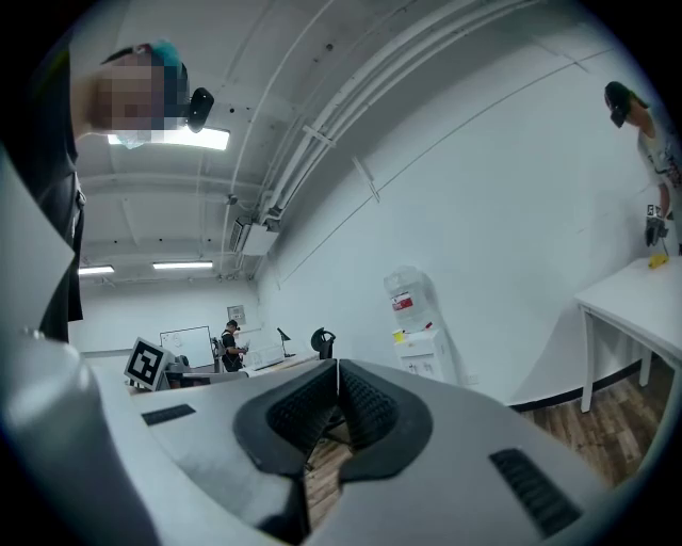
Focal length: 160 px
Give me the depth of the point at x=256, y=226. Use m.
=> 2.36 m
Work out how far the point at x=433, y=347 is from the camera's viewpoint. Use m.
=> 0.86 m
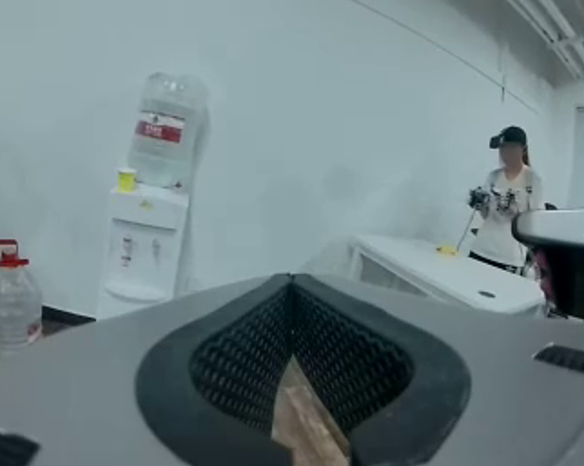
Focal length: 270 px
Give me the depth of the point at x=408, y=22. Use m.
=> 1.38 m
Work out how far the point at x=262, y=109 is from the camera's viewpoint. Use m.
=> 1.25 m
